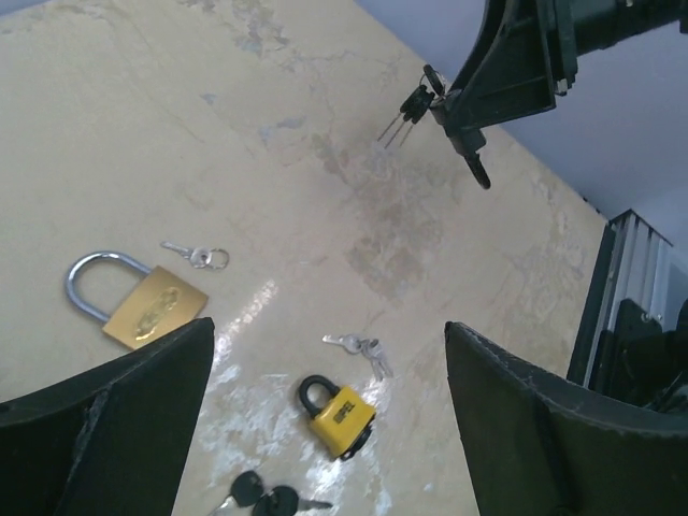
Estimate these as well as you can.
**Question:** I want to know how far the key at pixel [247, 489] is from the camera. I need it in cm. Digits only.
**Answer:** 31.1

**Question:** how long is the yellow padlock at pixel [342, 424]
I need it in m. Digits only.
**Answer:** 0.069

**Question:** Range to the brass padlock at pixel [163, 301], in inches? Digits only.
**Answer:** 13.1

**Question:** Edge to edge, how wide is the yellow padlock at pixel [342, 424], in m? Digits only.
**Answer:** 0.046

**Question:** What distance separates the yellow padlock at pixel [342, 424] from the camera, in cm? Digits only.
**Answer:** 33.7

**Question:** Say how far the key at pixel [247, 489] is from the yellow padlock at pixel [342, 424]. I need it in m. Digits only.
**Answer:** 0.085

